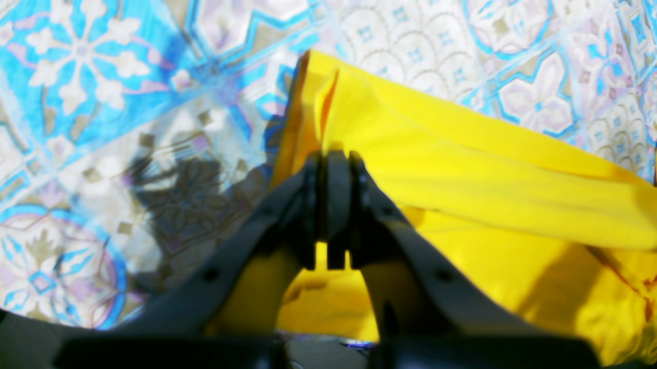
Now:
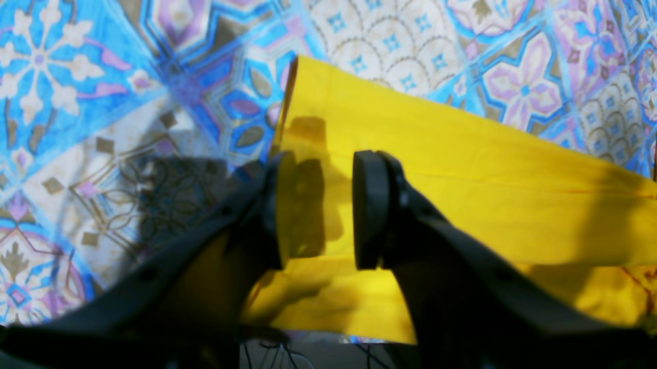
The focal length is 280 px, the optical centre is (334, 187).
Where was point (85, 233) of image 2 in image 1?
[121, 223]
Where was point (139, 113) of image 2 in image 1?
[179, 110]
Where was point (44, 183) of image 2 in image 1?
[83, 173]
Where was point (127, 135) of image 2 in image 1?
[166, 130]
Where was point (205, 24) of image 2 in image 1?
[244, 30]
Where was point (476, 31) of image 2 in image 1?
[495, 48]
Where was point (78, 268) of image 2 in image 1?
[112, 256]
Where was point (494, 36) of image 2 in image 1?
[511, 53]
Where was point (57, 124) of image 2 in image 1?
[101, 116]
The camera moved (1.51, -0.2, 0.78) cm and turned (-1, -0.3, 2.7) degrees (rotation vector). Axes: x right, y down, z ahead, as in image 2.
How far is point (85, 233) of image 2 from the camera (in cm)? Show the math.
Match in image 1: (121, 223)
Lens distortion: small
Corrected for the turn = (121, 223) rotated by (1, 0.3, -2.7) degrees = (126, 228)
Parallax in x = 126 - 85 = 41 px
Pixels from centre = 126 - 334 = -208 px
Depth = (focal length × move right - pixels from centre × move ahead) / parallax = (280 × 1.51 - (-208) × 0.78) / 41 = (422.8 - (-162.24)) / 41 = 585.04 / 41 = 14.3 cm
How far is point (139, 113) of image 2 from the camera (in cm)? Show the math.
Match in image 1: (179, 110)
Lens distortion: small
Corrected for the turn = (179, 110) rotated by (1, 0.3, -2.7) degrees = (177, 112)
Parallax in x = 177 - 139 = 38 px
Pixels from centre = 177 - 334 = -157 px
Depth = (focal length × move right - pixels from centre × move ahead) / parallax = (280 × 1.51 - (-157) × 0.78) / 38 = (422.8 - (-122.46)) / 38 = 545.26 / 38 = 14.3 cm
